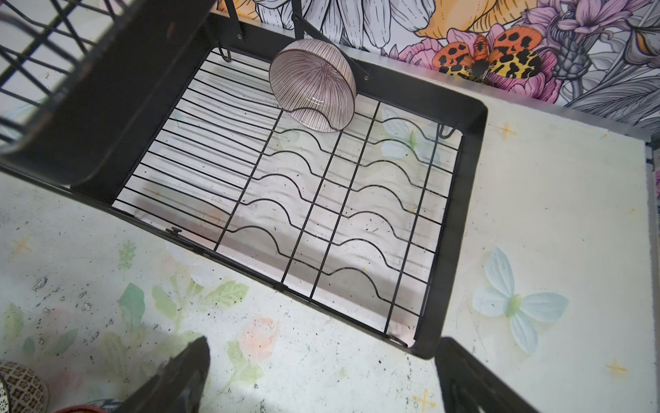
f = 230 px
What's the left-right separation from the fingertips to the pink-lined bowl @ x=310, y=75?
Answer: 1.3 cm to the left
From the end effector's own viewpoint, up or down to point at the dish rack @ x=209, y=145?
Answer: up
My camera shows the pink-lined bowl; should I move up or down in this frame to point straight at it?
Answer: up
The dish rack: still ahead of the fingertips after they advance 10 cm in the direction they face? (yes/no)
Answer: yes
